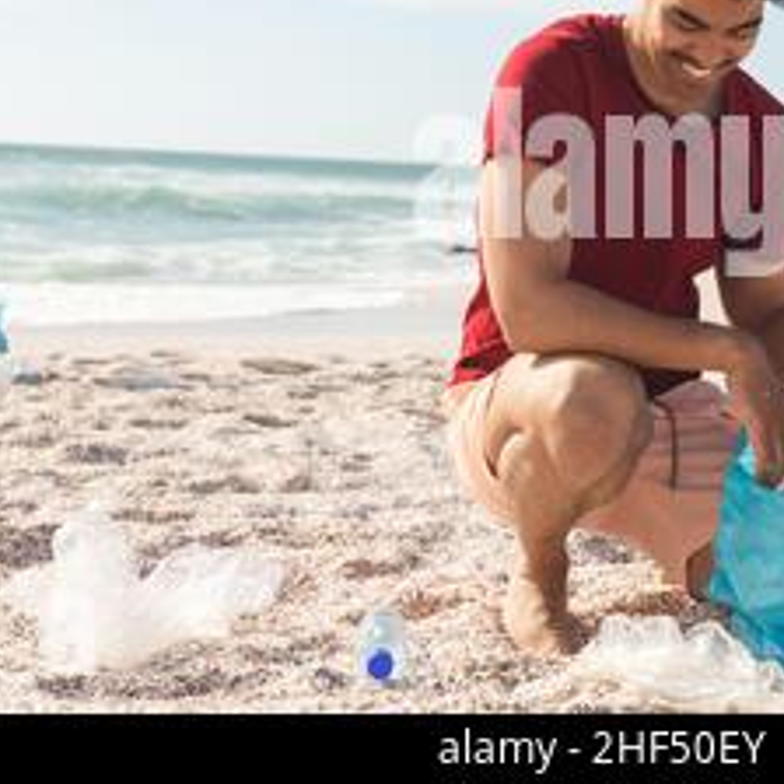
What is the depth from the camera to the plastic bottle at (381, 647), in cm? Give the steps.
Edge pixels: (383, 609), (383, 684)
Physical span parallel to the image plane ≈ 11.4 cm
Span in the image = 684 - 609 = 75 px
Focal length ≈ 1680 px
Distance = focal length · physical span / span in the image = 1680 · 11.4 / 75 = 255.4 cm
